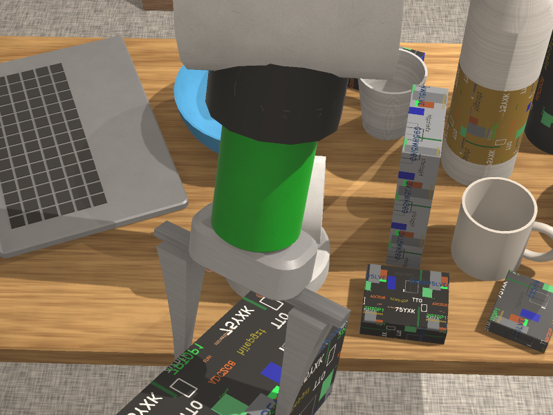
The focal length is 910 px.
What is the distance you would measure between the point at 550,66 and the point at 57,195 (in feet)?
1.937

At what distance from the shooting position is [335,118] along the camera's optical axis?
1.452 feet

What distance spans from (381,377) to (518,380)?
27.6cm

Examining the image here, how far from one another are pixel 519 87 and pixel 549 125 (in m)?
0.147

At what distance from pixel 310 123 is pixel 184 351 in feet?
0.678

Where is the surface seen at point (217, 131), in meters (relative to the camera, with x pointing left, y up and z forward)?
(0.074, 0.096, 1.136)

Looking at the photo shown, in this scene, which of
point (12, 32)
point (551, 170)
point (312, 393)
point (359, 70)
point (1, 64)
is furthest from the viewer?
point (12, 32)

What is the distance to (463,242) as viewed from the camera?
3.196ft

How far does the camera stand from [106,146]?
1.113 metres

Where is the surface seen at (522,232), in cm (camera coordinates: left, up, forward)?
(-25.4, -2.6, 93.7)

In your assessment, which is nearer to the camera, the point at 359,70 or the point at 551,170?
the point at 359,70

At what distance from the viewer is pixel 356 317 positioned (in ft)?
3.160

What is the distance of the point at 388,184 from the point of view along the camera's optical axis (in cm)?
108.6

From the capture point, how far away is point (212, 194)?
107.7cm

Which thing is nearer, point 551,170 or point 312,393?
point 312,393

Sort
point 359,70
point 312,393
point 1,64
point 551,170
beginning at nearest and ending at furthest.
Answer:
point 359,70 < point 312,393 < point 551,170 < point 1,64

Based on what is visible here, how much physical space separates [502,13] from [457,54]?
339 mm

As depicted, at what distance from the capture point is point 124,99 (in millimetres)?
1168

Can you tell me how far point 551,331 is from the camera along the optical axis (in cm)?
92.7

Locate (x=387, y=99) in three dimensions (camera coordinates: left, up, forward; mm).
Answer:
(-131, 127, 1067)

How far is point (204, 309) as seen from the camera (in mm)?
971

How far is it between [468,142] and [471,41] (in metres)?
0.134
